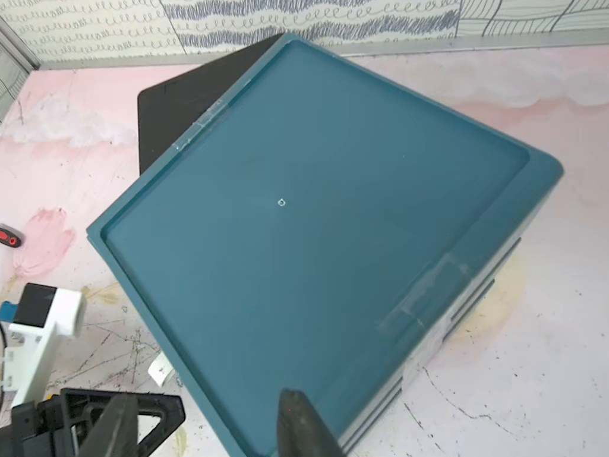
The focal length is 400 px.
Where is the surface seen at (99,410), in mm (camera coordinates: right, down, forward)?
(-137, 115, 254)

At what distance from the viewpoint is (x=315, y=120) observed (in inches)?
10.00

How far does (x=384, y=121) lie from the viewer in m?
0.24

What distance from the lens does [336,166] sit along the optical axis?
0.785 ft

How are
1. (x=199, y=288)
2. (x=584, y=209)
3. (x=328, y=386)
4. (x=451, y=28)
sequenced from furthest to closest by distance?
(x=451, y=28) > (x=584, y=209) > (x=199, y=288) > (x=328, y=386)

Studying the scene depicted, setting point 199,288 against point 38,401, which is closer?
point 199,288

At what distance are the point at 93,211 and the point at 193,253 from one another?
0.39 m

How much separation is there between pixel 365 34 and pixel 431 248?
1.485 ft

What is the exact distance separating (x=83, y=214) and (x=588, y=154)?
594mm

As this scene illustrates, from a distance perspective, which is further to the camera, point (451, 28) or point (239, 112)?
point (451, 28)

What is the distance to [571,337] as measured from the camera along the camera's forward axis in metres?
0.40

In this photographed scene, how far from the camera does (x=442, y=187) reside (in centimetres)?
22.4

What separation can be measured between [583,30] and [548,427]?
0.41 metres

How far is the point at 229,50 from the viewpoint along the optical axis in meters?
0.64

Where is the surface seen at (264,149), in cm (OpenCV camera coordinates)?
(-2.7, -4.7, 25.2)

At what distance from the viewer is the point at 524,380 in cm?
39.5

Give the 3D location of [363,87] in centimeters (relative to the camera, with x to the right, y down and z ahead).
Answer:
(3.4, -8.2, 25.7)

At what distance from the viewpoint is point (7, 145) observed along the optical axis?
2.043 feet

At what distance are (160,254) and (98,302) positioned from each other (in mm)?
302

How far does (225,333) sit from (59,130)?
0.60 m

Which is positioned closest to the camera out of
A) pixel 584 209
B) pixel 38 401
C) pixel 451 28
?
pixel 38 401

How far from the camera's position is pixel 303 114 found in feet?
0.84

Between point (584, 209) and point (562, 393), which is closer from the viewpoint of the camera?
point (562, 393)
